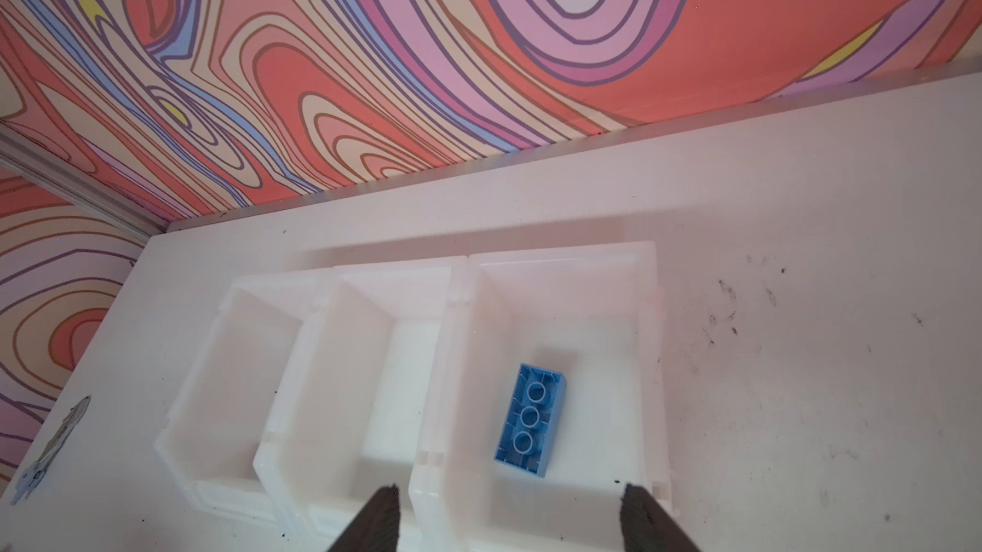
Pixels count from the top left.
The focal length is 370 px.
forward distance from the gripper tips along the tool axis to the blue lego @ <527, 439> = 11.9cm
left/right shift for the blue lego @ <527, 439> = 1.7cm to the right
